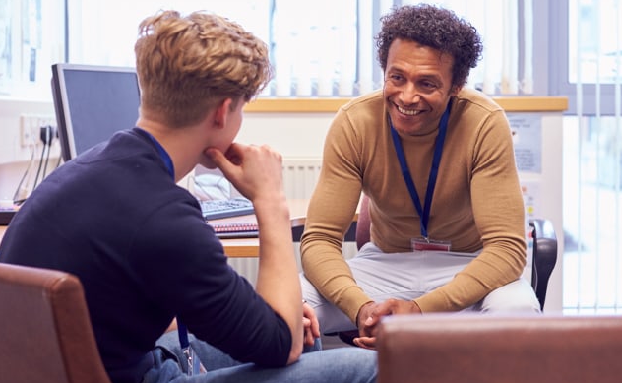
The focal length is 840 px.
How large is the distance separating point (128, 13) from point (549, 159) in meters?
1.81

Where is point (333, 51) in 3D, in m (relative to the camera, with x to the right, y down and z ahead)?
(0.09, -0.57, 3.42)

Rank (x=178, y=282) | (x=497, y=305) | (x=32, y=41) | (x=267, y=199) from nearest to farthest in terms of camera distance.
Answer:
(x=178, y=282)
(x=267, y=199)
(x=497, y=305)
(x=32, y=41)

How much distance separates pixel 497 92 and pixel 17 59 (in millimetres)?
1866

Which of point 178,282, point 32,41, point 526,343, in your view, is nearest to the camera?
point 526,343

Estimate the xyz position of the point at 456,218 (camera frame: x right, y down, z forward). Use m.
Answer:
(0.38, 0.07, 2.18)

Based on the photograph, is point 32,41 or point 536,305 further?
point 32,41

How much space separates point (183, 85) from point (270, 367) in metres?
0.46

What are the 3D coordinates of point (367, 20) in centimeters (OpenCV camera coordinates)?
(23, -69, 339)

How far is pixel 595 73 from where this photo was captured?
3381mm

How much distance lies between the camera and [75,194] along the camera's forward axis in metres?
1.19

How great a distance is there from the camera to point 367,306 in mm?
1954

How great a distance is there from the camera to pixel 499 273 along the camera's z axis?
6.57 ft

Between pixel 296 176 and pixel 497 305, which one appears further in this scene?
pixel 296 176

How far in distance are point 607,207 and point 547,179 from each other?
10.6 inches

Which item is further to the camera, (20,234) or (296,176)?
(296,176)

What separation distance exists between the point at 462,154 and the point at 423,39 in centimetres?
30

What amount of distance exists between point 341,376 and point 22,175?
2001 millimetres

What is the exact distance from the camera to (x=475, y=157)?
6.89 feet

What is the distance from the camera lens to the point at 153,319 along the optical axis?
124cm

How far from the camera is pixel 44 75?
10.5ft

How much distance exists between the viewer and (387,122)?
7.16 ft

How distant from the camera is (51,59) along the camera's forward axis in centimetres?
332
